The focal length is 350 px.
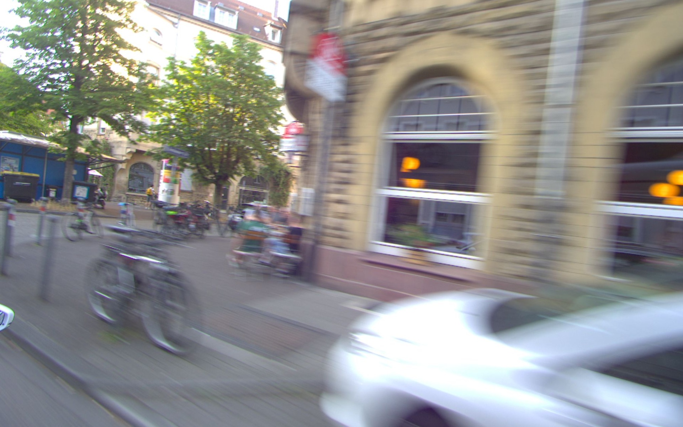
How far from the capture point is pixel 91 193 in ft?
60.0

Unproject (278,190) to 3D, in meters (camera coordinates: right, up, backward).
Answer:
(-6.23, 2.98, -33.67)

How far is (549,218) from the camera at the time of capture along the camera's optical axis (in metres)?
4.53

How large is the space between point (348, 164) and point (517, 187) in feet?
8.97

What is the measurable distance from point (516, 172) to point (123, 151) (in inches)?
1195

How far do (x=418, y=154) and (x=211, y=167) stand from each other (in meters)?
16.3

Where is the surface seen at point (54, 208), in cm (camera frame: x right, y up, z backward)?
(-1260, 62, -1534)

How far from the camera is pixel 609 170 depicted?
446 centimetres

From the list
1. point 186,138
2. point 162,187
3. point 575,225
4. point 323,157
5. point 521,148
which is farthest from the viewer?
point 162,187

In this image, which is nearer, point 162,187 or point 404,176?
point 404,176

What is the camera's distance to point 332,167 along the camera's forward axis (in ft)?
20.9

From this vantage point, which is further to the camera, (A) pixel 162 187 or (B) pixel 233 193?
(B) pixel 233 193

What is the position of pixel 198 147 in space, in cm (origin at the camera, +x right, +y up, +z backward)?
(-862, 432, -2095)

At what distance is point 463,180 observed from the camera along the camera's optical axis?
15.8 m

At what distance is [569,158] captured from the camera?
15.0 feet

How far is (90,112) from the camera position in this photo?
1492cm

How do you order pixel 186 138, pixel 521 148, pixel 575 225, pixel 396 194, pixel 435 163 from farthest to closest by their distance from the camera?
pixel 186 138 → pixel 435 163 → pixel 396 194 → pixel 521 148 → pixel 575 225

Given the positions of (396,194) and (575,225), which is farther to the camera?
(396,194)

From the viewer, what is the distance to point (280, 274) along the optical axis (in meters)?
6.71

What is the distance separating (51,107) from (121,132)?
3.28m

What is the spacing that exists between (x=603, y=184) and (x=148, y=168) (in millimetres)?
37772

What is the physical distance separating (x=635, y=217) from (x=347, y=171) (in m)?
4.12

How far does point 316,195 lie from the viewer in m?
6.77
